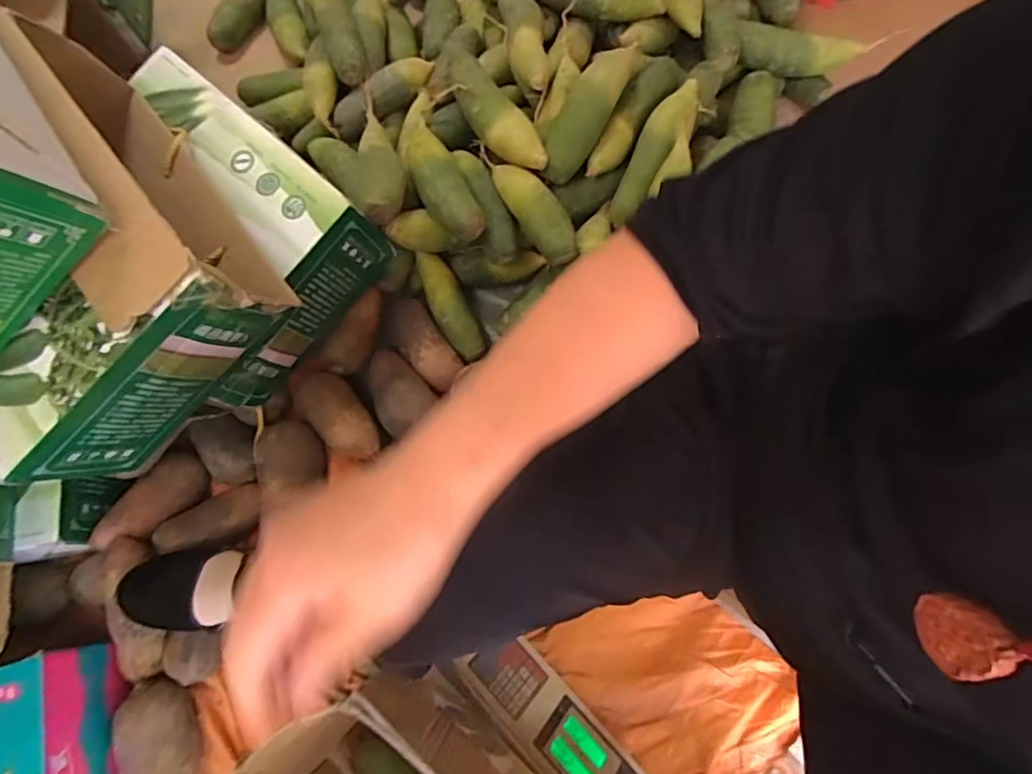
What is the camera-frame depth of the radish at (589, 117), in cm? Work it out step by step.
Edges: (620, 48), (550, 181)
Real size across the line of sight: about 19.4 cm
Apparent size = sqrt((620 - 550)^2 + (181 - 48)^2) = 150 px
Focal length: about 560 px
Depth = focal length * real size / apparent size = 560 * 19.4 / 150 = 72.4 cm
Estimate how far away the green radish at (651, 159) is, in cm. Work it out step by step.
Edges: (698, 90), (607, 211)
Real size across the line of sight: about 19.3 cm
Apparent size = sqrt((698 - 607)^2 + (211 - 90)^2) = 151 px
Depth = focal length * real size / apparent size = 560 * 19.3 / 151 = 71.6 cm
